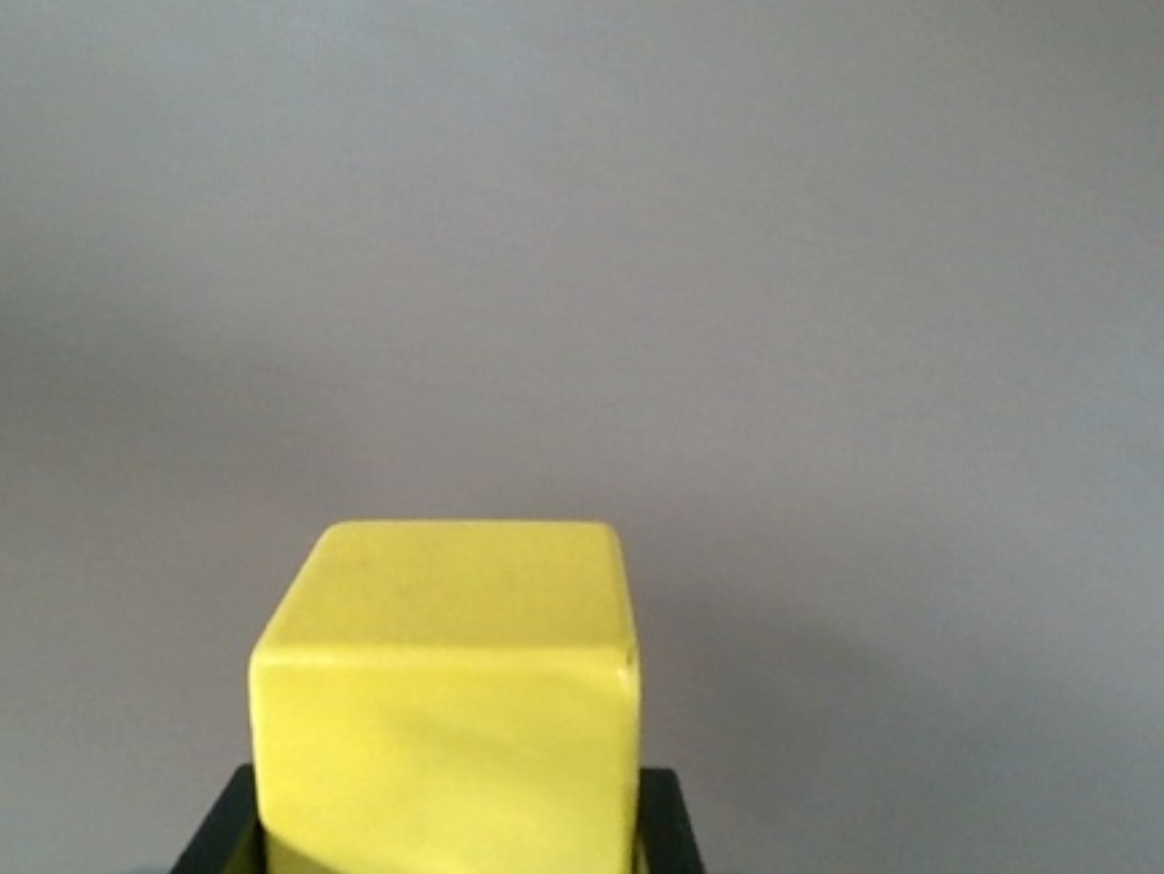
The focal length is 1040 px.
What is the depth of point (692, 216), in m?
0.308
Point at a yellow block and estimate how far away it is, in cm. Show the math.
Pixel: (444, 670)
Endpoints: (254, 747), (638, 747)
Span in the image = 638 - 254 = 384 px
Actual span ≈ 4.7 cm
Depth = focal length · actual span / span in the image = 1040 · 4.7 / 384 = 12.7 cm
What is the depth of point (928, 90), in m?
0.295
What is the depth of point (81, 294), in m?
0.334
